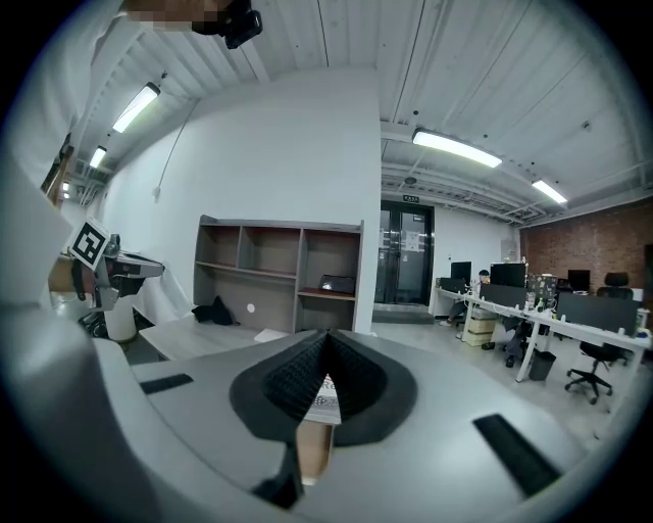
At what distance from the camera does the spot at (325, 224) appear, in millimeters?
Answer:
761 mm, roughly.
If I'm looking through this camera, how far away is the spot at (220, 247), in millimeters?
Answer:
The spot at (220, 247) sits about 827 mm away.
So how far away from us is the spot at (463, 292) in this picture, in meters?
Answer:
It's roughly 2.172 m from the lens.
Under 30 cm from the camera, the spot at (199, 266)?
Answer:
no
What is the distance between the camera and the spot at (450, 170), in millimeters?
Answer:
I'd estimate 2061 mm.
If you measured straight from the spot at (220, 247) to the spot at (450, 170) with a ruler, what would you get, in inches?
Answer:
~131.8 in
